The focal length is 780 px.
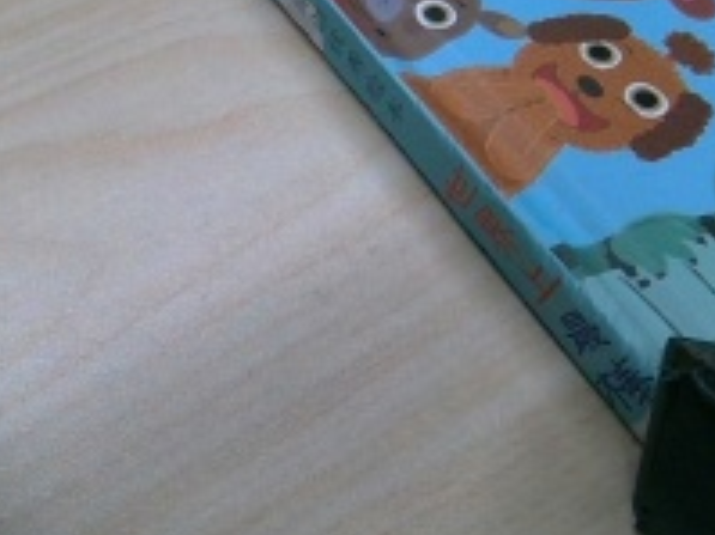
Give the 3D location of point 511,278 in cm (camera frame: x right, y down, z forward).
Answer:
(2.1, 0.2, 11.6)

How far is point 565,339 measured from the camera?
112 mm

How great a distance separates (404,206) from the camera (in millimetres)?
121

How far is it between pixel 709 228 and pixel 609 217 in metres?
0.015

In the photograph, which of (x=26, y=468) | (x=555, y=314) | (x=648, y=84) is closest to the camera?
(x=26, y=468)

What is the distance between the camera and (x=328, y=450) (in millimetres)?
100

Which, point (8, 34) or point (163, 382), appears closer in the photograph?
point (163, 382)

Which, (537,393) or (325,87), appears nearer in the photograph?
(537,393)

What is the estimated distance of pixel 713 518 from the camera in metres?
0.083

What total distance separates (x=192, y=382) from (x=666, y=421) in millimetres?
55

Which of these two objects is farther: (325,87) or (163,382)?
(325,87)

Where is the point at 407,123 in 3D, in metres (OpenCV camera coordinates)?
(0.007, -0.022, 0.124)

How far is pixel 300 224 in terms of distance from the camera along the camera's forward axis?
116 millimetres

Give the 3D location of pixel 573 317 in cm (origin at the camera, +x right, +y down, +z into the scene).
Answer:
(2.8, 0.7, 11.2)

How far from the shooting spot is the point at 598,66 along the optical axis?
0.136 m

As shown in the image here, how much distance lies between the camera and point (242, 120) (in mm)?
124

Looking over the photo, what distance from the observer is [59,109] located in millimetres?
120

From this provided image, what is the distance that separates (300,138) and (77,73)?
0.125ft

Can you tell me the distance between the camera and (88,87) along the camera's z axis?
123 mm

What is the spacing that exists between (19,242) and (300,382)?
1.78 inches

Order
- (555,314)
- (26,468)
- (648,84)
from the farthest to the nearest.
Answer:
1. (648,84)
2. (555,314)
3. (26,468)
